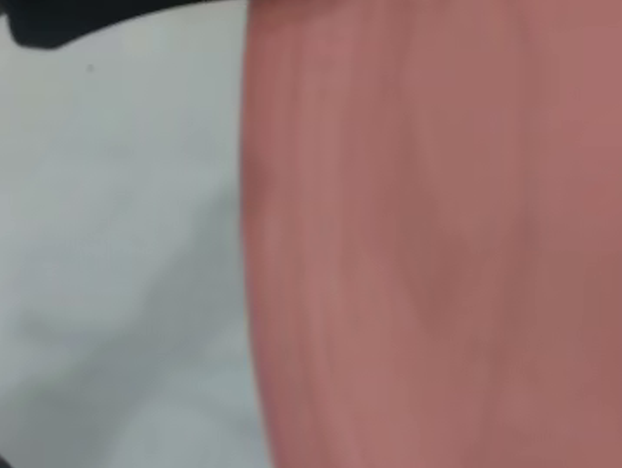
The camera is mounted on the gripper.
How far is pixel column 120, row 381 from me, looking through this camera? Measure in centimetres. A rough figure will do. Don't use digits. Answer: fifty-seven centimetres
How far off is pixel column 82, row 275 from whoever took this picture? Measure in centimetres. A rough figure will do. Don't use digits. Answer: sixty-two centimetres
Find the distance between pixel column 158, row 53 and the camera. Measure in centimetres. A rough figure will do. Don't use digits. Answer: sixty-four centimetres
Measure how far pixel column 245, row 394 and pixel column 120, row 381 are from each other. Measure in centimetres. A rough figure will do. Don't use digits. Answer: nine centimetres
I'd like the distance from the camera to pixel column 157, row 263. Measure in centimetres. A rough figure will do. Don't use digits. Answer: fifty-eight centimetres
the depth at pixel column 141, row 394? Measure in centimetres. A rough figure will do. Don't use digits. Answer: fifty-five centimetres
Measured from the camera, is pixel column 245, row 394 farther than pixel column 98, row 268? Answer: no
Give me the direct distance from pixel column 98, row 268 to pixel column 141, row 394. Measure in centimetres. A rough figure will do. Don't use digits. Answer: nine centimetres
